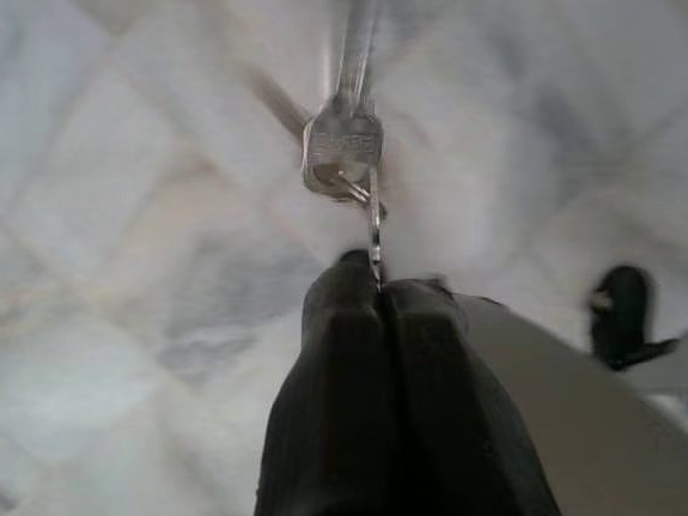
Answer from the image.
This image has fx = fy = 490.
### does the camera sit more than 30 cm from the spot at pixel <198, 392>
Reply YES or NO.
YES

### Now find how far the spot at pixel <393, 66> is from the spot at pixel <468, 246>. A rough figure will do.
~25 cm

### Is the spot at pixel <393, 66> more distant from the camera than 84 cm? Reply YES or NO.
NO

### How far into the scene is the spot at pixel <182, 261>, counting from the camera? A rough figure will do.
~64 cm

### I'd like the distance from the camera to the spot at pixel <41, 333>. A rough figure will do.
~65 cm

